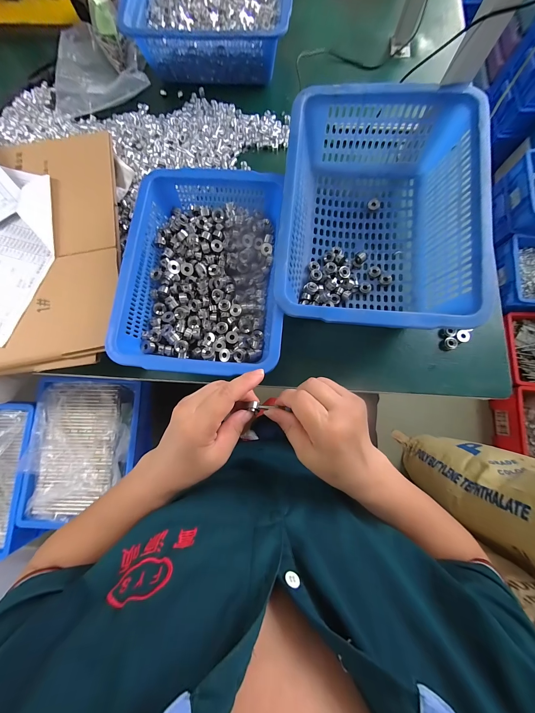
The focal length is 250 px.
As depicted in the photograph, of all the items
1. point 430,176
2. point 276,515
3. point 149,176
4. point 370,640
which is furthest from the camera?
point 430,176

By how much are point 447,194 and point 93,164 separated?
23.65 inches

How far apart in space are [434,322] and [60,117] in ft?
2.560

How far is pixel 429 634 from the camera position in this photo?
176mm

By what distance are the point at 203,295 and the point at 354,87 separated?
0.383 meters

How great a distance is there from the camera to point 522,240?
44.54 inches

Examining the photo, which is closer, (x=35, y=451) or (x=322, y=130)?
(x=322, y=130)

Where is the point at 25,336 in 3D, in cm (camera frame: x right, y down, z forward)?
(-35.4, -2.9, 37.1)

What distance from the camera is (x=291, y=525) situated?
8.69 inches

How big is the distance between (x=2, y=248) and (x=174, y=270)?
0.285 metres

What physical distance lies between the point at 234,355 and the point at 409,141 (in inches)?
18.01

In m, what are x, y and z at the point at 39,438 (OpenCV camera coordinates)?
(-0.658, 0.236, 0.730)

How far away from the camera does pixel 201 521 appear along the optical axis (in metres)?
0.230

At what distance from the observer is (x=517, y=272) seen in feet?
3.667

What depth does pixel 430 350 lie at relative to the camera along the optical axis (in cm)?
42.0

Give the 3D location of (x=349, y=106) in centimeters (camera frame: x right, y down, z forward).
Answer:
(12.5, -38.3, 38.8)

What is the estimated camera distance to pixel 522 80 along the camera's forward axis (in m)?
1.125

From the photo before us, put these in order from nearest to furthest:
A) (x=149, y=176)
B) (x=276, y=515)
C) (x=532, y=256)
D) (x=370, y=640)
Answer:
(x=370, y=640)
(x=276, y=515)
(x=149, y=176)
(x=532, y=256)

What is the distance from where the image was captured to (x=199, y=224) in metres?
0.405

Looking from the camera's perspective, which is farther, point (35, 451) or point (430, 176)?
point (35, 451)

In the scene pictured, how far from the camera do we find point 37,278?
0.393 meters

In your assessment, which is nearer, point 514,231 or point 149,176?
point 149,176

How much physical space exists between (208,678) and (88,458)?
0.781 metres
